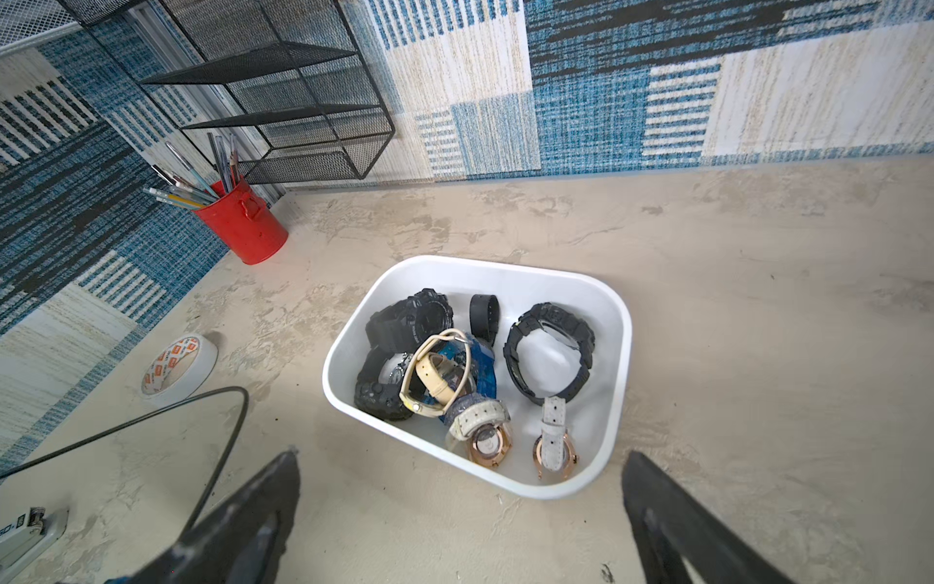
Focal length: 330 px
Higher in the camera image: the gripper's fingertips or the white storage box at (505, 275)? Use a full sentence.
In the camera image, the white storage box at (505, 275) appears higher than the gripper's fingertips.
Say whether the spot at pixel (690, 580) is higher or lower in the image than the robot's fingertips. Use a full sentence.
In the image, the spot at pixel (690, 580) appears lower than the robot's fingertips.
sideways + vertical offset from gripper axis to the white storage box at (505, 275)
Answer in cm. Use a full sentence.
To line the gripper up with the white storage box at (505, 275) in its own frame, it should move 4.0 cm right and 4.2 cm down.
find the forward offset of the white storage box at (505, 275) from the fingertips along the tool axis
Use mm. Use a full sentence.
Measured along the approach axis, the fingertips are short of the white storage box at (505, 275) by 225 mm.
